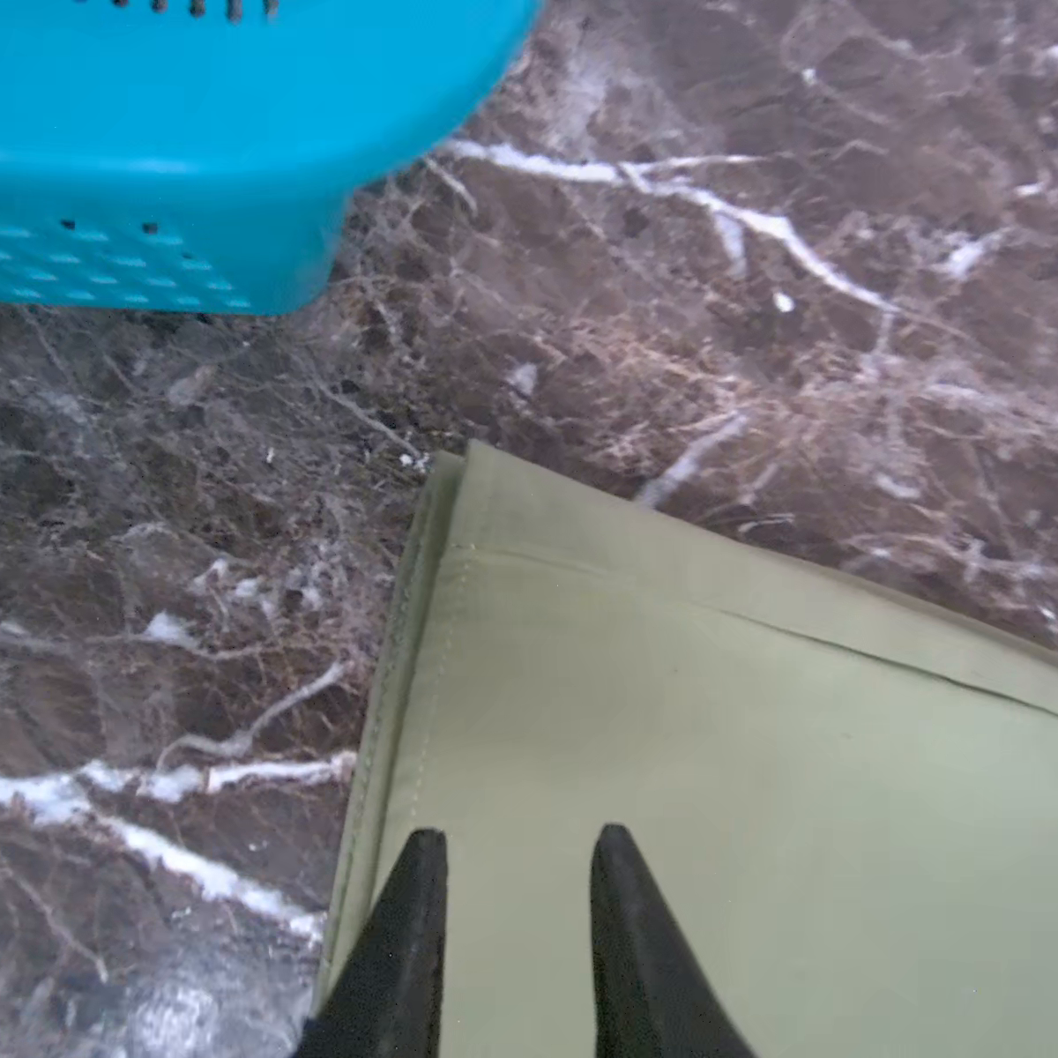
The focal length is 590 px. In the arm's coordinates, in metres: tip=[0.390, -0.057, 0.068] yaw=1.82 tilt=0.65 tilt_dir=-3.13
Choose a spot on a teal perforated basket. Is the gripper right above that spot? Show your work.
Teal perforated basket: pixel (61, 152)
Spot straight below the gripper: (472, 787)
Gap right in the picture ≈ -0.044 m
Gap up in the picture ≈ 0.070 m
Picture right, in the arm's axes = (cos(yaw), sin(yaw)) = (cos(1.82), sin(1.82)) = (-0.247, 0.969)
Picture up, in the arm's axes = (-sin(yaw), cos(yaw)) = (-0.969, -0.247)
Move = gap right × picture right + gap up × picture up = -0.044 × (-0.247, 0.969) + 0.070 × (-0.969, -0.247) = (-0.057, -0.060) m
Target = tip + move = (0.390, -0.057) + (-0.057, -0.060) = (0.333, -0.117) m
Distance to move = √((-0.057)² + (-0.060)²) = 0.083 m
Lined up (within 0.02 m)? 0.083 ≥ 0.02, so no
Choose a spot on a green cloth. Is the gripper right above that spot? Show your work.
Green cloth: pixel (966, 853)
Spot straight below the gripper: (472, 787)
Gap right in the picture ≈ 0.141 m
Gap up in the picture ≈ -0.023 m
Picture right, in the arm's axes = (cos(yaw), sin(yaw)) = (cos(1.82), sin(1.82)) = (-0.247, 0.969)
Picture up, in the arm's axes = (-sin(yaw), cos(yaw)) = (-0.969, -0.247)
Move = gap right × picture right + gap up × picture up = 0.141 × (-0.247, 0.969) + (-0.023) × (-0.969, -0.247) = (-0.013, 0.142) m
Target = tip + move = (0.390, -0.057) + (-0.013, 0.142) = (0.377, 0.085) m
Distance to move = √((-0.013)² + 0.142²) = 0.143 m
Lined up (within 0.02 m)? 0.143 ≥ 0.02, so no
